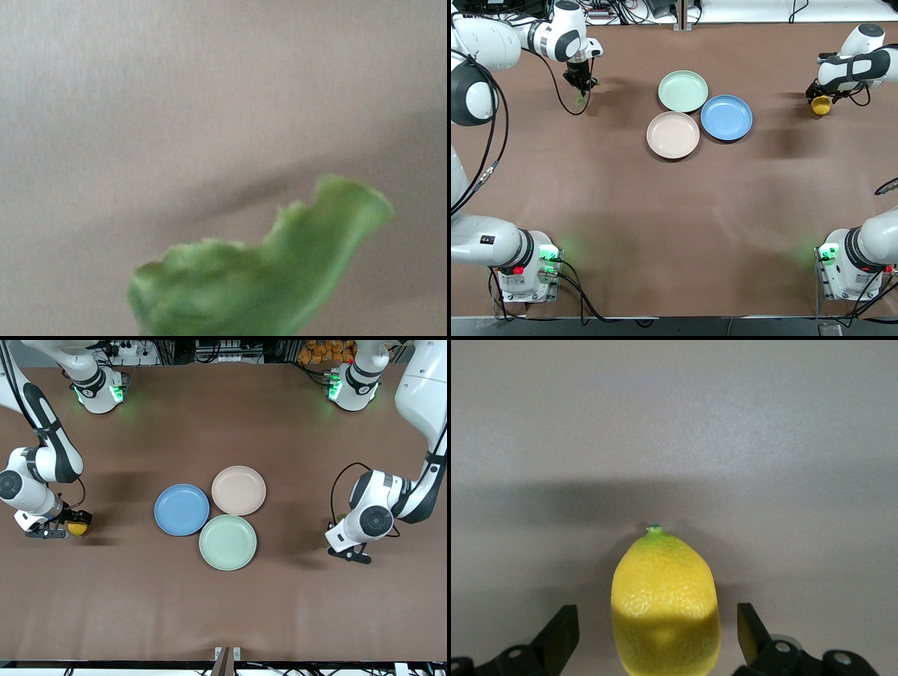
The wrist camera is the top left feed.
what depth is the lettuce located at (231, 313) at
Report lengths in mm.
about 118 millimetres
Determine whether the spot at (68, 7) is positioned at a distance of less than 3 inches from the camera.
no
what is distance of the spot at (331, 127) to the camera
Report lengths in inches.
about 6.9 inches
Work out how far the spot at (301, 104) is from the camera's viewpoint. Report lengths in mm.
about 174 millimetres
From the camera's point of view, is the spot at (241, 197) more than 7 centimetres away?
yes
